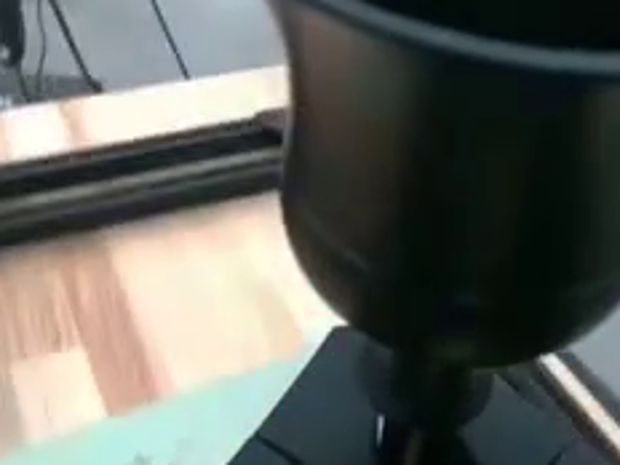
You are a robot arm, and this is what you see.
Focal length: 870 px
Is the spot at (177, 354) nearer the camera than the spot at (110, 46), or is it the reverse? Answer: The spot at (177, 354)
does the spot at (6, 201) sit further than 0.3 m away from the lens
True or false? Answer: True
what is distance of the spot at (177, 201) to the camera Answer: 0.635 m
